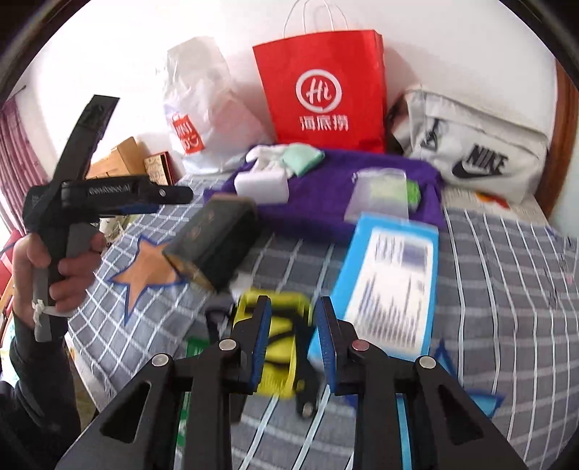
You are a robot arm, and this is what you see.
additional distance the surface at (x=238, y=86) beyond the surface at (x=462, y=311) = 0.282 metres
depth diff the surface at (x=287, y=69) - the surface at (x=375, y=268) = 0.132 metres
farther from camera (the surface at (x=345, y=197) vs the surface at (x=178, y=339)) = the surface at (x=345, y=197)
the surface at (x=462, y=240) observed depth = 0.246 metres
